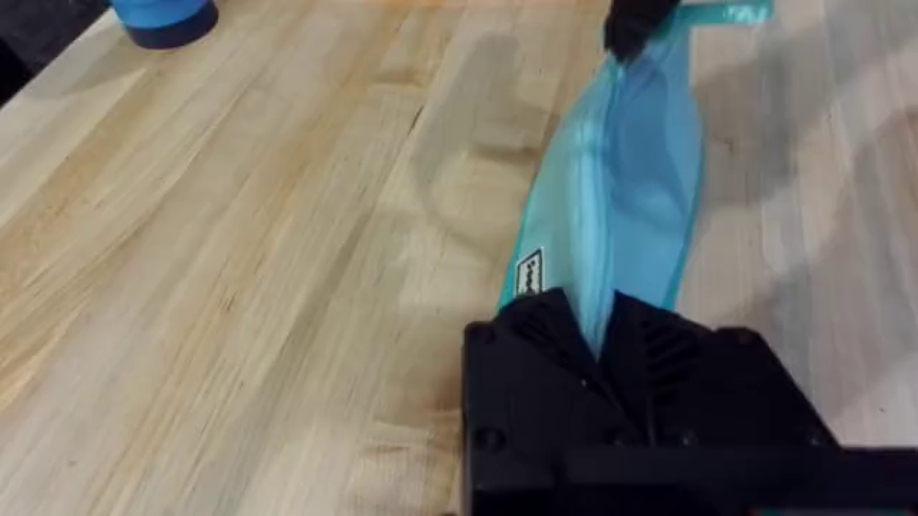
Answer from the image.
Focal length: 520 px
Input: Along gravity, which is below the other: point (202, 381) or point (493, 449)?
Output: point (202, 381)
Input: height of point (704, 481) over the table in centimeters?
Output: 17.5 cm
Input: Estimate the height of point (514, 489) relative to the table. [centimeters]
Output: 17.1 cm
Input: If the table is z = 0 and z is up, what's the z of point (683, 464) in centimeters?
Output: 17.4 cm
